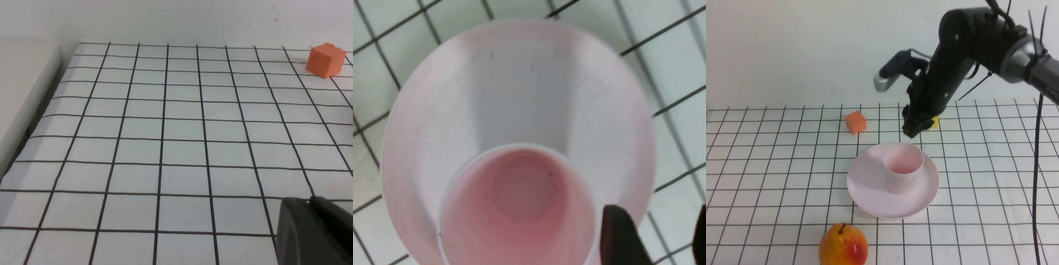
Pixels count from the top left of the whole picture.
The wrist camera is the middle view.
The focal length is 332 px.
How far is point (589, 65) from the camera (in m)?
0.264
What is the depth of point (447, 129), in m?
0.279
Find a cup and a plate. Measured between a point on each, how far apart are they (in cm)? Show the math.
Cup: at (519, 210), depth ~ 27.5 cm
Plate: at (519, 83), depth ~ 27.2 cm
Gap in the image plane ~ 10.4 cm
Depth gap = 27.5 - 27.2 = 0.3 cm
Straight-line distance = sqrt(gap in the image plane**2 + depth gap**2) = sqrt(10.4**2 + 0.3**2) = 10.4 cm
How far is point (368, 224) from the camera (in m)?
0.294
